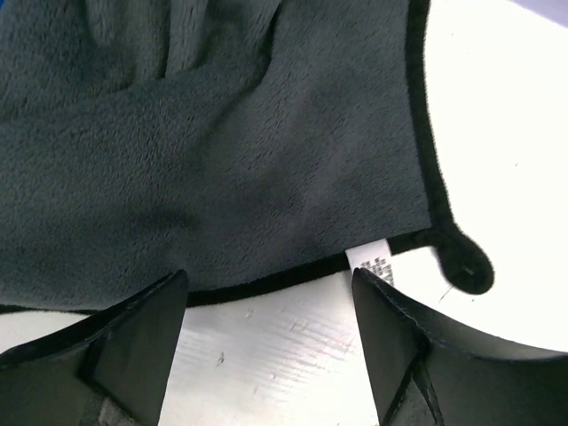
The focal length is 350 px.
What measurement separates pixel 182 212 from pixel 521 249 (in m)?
0.171

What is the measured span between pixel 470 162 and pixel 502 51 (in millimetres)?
57

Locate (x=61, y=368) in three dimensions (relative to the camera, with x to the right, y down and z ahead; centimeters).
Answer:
(-4.2, 2.8, 6.3)

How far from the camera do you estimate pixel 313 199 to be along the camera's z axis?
0.164 m

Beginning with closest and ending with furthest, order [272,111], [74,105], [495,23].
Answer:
[74,105] < [272,111] < [495,23]

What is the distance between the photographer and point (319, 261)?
0.170 m

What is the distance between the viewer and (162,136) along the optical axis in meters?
0.138

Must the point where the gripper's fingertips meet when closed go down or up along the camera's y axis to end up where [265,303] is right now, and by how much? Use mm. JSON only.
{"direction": "down", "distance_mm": 19}

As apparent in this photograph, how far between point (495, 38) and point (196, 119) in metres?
0.151

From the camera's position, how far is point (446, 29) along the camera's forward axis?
0.552 feet

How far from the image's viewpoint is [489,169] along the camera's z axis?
0.174 m

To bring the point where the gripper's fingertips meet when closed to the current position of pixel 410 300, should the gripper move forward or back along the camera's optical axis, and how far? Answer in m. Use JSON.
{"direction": "back", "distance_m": 0.044}

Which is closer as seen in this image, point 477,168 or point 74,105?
point 74,105

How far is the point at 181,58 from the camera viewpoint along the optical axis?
0.130 m

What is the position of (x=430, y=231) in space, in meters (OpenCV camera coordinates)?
(0.070, 0.008, 0.171)

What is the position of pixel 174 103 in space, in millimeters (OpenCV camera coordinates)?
(-45, -44, 134)

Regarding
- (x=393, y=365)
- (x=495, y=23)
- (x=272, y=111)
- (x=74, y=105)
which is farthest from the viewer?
(x=495, y=23)

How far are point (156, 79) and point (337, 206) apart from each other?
0.094 meters

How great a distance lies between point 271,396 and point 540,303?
0.149 m

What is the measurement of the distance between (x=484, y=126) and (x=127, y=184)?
17.0 cm

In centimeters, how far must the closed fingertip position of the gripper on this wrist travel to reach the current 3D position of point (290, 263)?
2.1

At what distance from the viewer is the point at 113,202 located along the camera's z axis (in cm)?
14.2

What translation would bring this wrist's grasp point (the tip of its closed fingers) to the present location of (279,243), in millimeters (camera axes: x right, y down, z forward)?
(3, -11, 16)

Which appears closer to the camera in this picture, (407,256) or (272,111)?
(272,111)

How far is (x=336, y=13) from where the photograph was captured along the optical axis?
5.87 inches

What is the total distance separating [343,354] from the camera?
176mm

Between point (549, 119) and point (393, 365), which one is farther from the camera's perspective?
point (549, 119)
